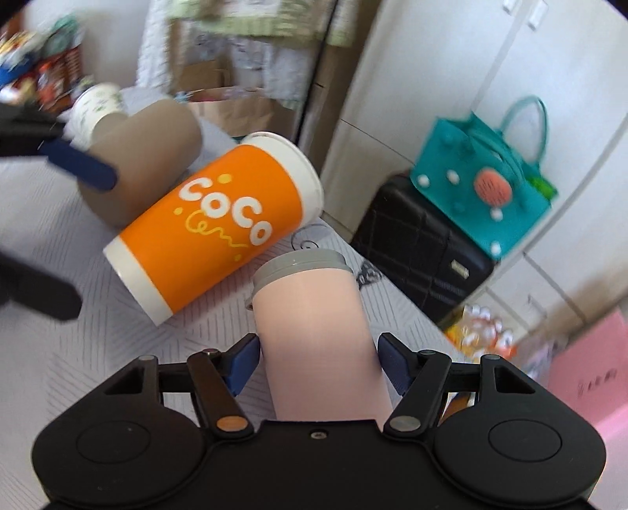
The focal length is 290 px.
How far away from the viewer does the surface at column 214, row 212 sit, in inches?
6.1 in
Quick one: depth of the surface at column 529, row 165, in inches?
20.3 in
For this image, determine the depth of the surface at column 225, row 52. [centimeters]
111.0 cm
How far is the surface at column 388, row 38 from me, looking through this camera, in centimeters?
58.6 cm
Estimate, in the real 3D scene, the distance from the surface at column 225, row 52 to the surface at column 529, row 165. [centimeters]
141.7 cm
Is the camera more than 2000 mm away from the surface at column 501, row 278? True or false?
False
